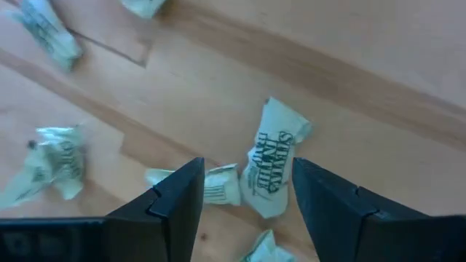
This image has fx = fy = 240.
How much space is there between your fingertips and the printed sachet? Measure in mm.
11 millimeters
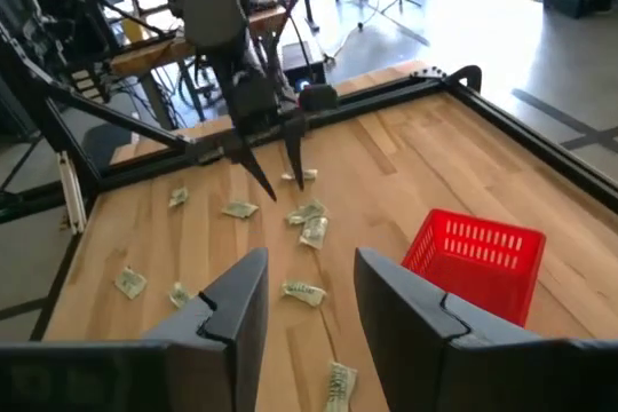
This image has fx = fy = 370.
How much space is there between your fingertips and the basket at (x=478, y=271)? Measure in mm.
369 millimeters
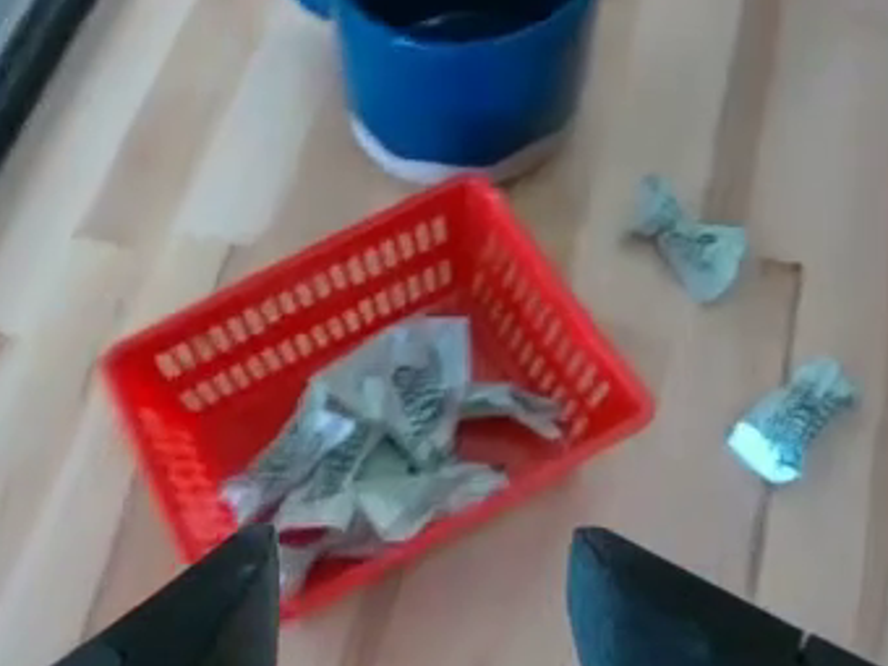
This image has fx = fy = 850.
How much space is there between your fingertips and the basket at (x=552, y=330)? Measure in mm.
200 millimeters
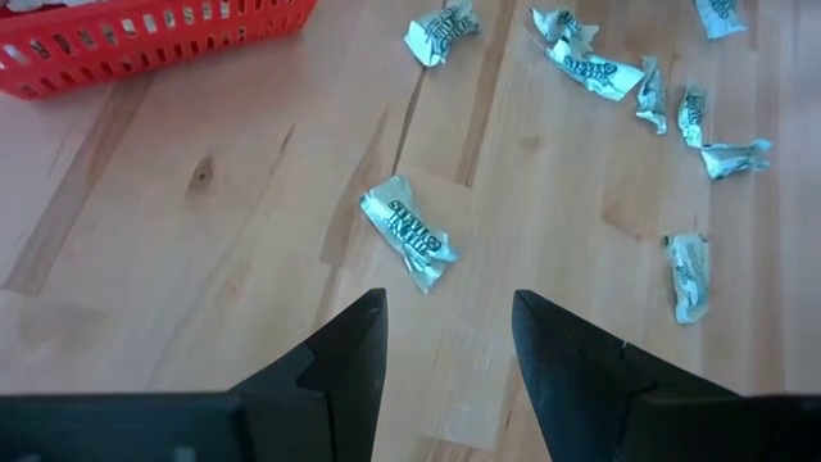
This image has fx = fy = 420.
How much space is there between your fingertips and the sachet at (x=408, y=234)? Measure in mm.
95 millimeters
